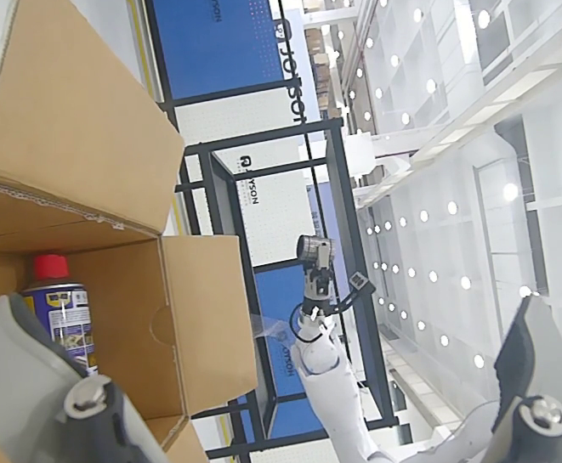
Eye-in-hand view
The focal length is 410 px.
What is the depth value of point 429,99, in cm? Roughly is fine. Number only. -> 546
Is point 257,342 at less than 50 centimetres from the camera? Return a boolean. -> false
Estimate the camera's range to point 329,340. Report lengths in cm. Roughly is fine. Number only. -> 82
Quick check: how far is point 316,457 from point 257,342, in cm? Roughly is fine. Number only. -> 246
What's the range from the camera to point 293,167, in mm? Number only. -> 1441
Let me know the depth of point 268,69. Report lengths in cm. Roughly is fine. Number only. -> 342
